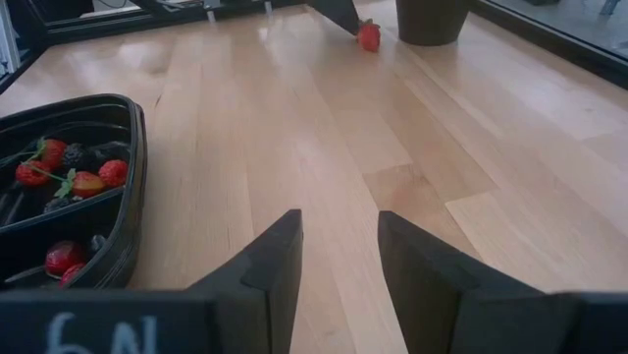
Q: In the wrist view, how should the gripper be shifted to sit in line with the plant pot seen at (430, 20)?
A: right by 0.135 m, up by 0.101 m
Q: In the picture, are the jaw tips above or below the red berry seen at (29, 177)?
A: below
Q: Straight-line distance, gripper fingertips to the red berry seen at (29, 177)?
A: around 0.307 m
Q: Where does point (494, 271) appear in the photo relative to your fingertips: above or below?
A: below
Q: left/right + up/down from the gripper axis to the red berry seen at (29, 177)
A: left by 0.258 m, down by 0.041 m
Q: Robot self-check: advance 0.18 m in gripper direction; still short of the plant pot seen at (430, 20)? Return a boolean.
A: true
